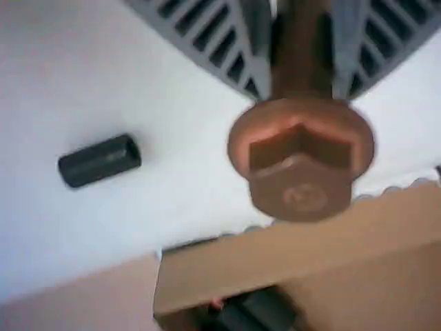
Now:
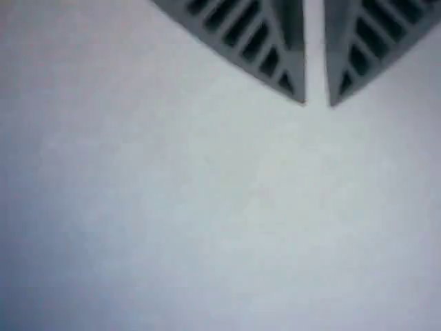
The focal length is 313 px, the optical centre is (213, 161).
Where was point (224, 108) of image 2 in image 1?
[169, 216]
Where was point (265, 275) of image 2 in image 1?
out of view
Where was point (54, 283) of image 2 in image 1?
out of view
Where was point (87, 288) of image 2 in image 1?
out of view
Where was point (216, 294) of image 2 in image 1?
out of view
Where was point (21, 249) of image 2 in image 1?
out of view
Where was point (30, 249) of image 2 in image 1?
out of view
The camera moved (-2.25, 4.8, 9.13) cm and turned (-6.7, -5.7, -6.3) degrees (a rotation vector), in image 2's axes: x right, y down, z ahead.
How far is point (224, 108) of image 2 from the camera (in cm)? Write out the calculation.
Same point in image 1: (169, 216)
Lens distortion: small
With the camera's turn undone = (169, 216) rotated by (6.7, 5.7, 6.3) degrees = (197, 175)
Parallax in y = 175 - 108 = 67 px
Pixels from centre = 175 - 161 = 14 px
Depth = (focal length × move down - pixels from centre × move ahead) / parallax = (313 × 4.8 - 14 × 9.13) / 67 = (1502.4 - 127.82) / 67 = 1374.58 / 67 = 20.5 cm
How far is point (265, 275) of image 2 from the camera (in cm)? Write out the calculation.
Same point in image 1: out of view, so can't triangulate
Estimated depth ≈ 16.2 cm
